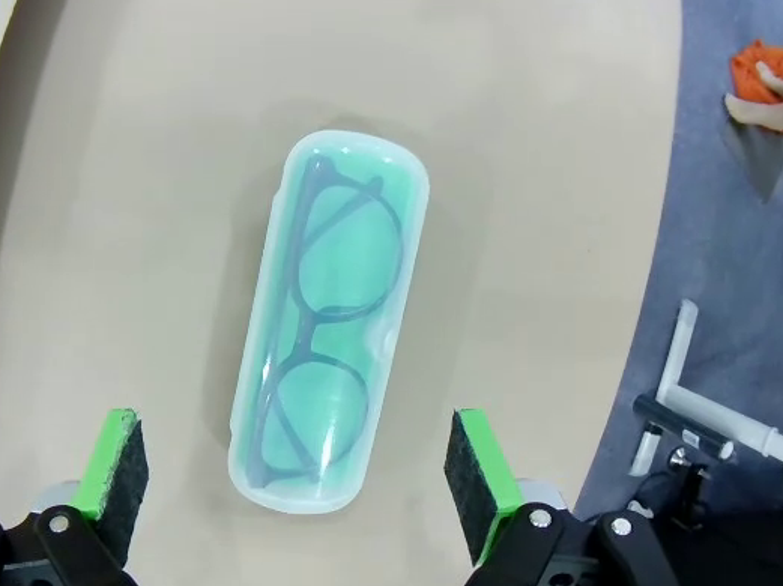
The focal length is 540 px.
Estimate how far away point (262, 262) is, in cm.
23.7
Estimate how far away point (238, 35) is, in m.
0.224
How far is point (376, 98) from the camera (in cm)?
23.5
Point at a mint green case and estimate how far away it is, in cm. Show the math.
Location: (350, 202)
Opposite edges: (252, 308), (396, 338)
Size in the image = sqrt((396 - 252)^2 + (338 - 308)^2) = 147 px
Real size ≈ 6.2 cm
Distance from the camera = focal length * real size / size in the image = 540 * 6.2 / 147 = 22.8 cm
